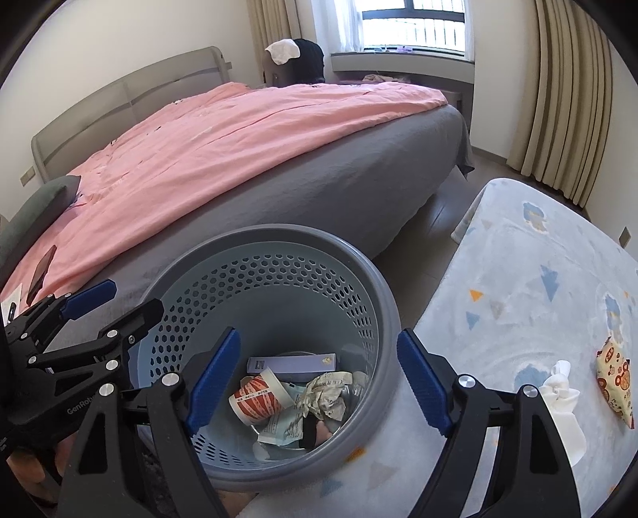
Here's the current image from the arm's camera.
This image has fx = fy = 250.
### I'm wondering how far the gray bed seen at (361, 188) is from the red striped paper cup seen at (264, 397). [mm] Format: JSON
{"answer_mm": 382}

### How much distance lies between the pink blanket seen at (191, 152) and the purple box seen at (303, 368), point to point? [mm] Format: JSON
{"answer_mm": 411}

